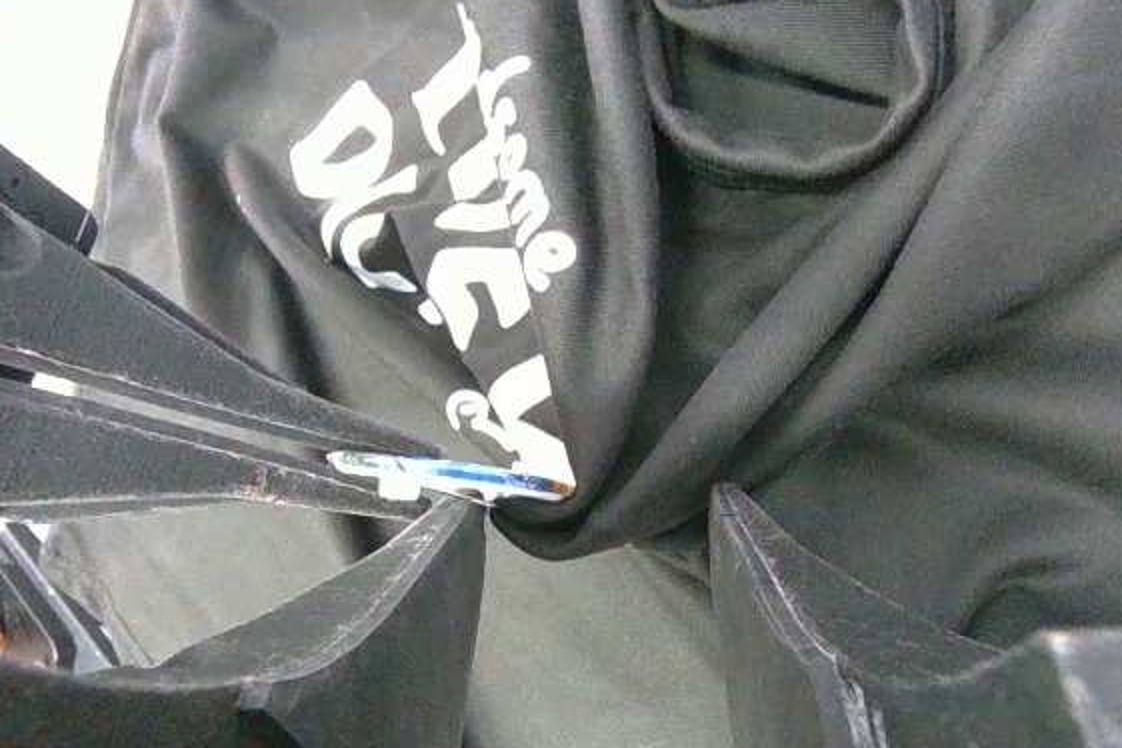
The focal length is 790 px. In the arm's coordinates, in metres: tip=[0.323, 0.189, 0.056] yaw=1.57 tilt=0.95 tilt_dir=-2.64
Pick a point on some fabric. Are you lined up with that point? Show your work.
Fabric: pixel (853, 217)
Spot straight below the gripper: (597, 504)
Error right in the image ≈ 0.044 m
Error up in the image ≈ 0.052 m
Image right, in the arm's axes = (cos(yaw), sin(yaw)) = (cos(1.57), sin(1.57)) = (0.001, 1.000)
Image up, in the arm's axes = (-sin(yaw), cos(yaw)) = (-1.000, 0.001)
Move = error right × image right + error up × image up = 0.044 × (0.001, 1.000) + 0.052 × (-1.000, 0.001) = (-0.052, 0.044) m
Target = tip + move = (0.323, 0.189) + (-0.052, 0.044) = (0.271, 0.233) m
Distance to move = √((-0.052)² + 0.044²) = 0.068 m
Lined up (within 0.02 m)? 0.068 ≥ 0.02, so no
